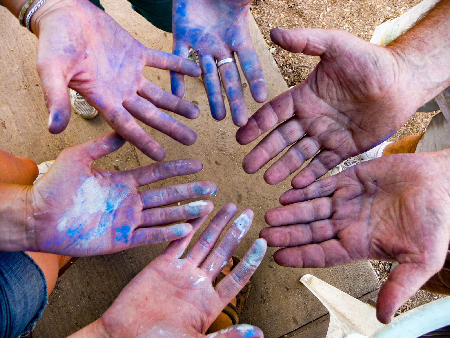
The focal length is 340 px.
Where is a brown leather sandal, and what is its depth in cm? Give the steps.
Position in the image: (239, 297)
Opposite edges: (234, 256), (236, 323)
Size in the image = √((236 − 234)² + (323 − 256)²) = 67 px
Physical size ≈ 13.0 cm
Distance from the camera = focal length × physical size ÷ size in the image = 340 × 13.0 ÷ 67 = 66.0 cm
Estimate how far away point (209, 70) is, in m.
0.558
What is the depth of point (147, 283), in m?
0.505
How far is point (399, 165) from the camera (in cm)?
51.7
